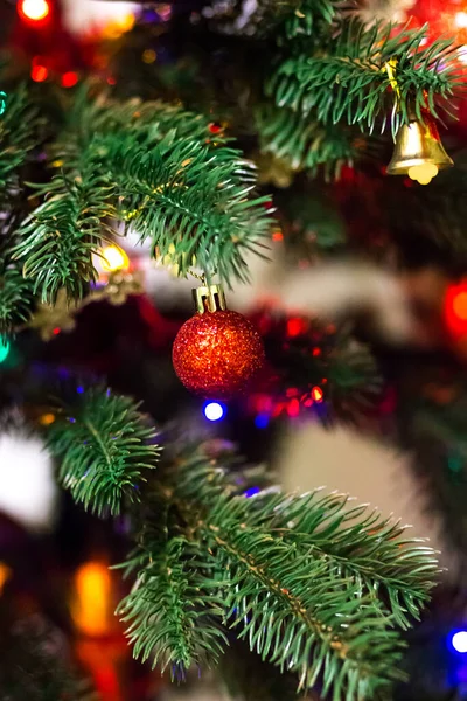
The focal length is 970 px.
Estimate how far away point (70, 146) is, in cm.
37.2
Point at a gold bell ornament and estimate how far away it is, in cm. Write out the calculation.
Location: (416, 141)
Endpoints: (391, 60), (427, 184)
Size in the image = √((427 - 391)² + (184 - 60)²) = 129 px
Physical size ≈ 4.3 cm
Depth = focal length × physical size / size in the image = 970 × 4.3 / 129 = 32.3 cm
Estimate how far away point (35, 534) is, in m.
0.473
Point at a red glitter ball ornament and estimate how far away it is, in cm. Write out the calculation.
Location: (217, 349)
Endpoints: (213, 285), (220, 398)
Size in the image = √((220 - 213)² + (398 - 285)²) = 113 px
Physical size ≈ 3.8 cm
Depth = focal length × physical size / size in the image = 970 × 3.8 / 113 = 32.6 cm
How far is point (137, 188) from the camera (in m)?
0.324
